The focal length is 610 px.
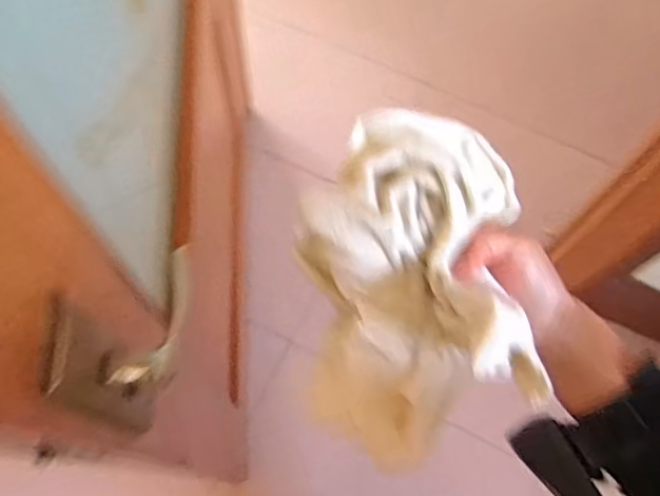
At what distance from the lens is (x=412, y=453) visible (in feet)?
1.363

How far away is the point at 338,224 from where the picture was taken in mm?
390

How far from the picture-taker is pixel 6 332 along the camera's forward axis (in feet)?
0.787

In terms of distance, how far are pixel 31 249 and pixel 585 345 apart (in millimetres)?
326

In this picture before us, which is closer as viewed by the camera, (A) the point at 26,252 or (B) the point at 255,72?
(A) the point at 26,252

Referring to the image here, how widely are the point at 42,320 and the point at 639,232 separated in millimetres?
1059

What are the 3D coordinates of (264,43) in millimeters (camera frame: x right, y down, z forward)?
(-257, -795, 2385)

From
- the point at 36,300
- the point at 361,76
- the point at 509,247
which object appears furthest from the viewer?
the point at 361,76

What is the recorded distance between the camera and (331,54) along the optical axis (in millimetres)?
2384

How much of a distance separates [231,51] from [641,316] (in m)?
0.993

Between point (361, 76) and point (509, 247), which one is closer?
point (509, 247)

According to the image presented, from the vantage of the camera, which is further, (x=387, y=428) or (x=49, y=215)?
(x=387, y=428)

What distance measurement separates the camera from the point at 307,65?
241.9 cm

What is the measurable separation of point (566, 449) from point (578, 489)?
0.084 feet

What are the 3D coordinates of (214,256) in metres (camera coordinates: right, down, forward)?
(-0.235, 0.018, 1.246)

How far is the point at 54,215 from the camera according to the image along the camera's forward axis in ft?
0.946

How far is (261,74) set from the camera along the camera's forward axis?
2476 millimetres

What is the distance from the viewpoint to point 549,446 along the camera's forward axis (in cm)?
39.8

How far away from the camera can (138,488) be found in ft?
4.010

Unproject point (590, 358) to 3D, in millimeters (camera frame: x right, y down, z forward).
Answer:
(167, 70, 391)

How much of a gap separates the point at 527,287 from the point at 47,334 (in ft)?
0.914

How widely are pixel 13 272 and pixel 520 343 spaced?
0.269 meters

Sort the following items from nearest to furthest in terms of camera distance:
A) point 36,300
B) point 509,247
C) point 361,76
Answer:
point 36,300, point 509,247, point 361,76
